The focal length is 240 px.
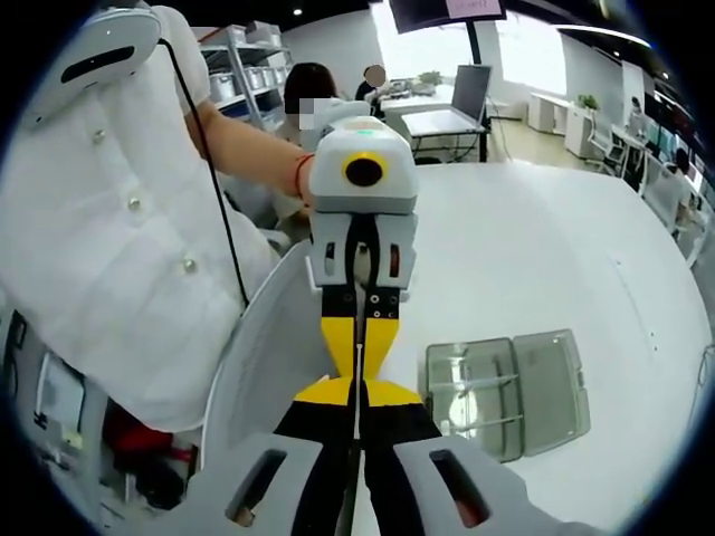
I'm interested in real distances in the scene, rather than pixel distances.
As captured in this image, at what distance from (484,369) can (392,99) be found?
8.585ft

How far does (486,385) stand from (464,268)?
8.36 inches

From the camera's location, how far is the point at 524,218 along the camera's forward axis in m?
0.45

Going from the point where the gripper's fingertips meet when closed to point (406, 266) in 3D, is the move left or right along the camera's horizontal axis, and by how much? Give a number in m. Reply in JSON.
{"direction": "right", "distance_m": 0.028}

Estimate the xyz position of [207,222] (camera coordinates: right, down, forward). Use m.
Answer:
(-0.159, -0.054, 0.209)

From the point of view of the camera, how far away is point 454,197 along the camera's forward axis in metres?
0.55

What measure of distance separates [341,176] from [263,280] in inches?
7.72

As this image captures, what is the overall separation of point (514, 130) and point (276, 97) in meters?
3.74

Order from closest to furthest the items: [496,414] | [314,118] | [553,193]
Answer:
[314,118], [496,414], [553,193]

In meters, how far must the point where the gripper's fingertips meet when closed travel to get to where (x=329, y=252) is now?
0.09

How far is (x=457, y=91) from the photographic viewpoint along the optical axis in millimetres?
710

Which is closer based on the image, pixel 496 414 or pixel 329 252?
pixel 329 252

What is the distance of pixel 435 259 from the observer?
1.397ft

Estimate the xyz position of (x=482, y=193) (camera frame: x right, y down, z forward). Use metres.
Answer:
(0.325, -0.210, 0.537)

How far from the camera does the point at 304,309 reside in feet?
0.98

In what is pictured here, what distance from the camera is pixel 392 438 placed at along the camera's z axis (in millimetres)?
60

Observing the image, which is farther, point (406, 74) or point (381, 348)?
point (406, 74)

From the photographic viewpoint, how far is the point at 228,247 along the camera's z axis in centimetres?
23.6

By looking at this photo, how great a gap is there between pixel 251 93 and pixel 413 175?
2137 millimetres

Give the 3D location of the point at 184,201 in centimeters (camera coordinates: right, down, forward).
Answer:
(-17.3, -7.2, 18.2)

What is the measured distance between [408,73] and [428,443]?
4.86 meters

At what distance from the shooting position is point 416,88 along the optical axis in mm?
2143

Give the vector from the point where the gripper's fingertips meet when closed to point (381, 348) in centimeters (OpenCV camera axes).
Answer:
(1.0, -1.7, 1.1)

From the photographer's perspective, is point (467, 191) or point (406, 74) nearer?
point (467, 191)

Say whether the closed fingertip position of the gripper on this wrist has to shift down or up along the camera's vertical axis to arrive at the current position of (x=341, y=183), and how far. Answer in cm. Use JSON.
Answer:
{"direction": "up", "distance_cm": 12.0}

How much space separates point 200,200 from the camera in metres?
0.20

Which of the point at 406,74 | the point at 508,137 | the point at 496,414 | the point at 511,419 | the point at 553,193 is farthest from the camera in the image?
the point at 406,74
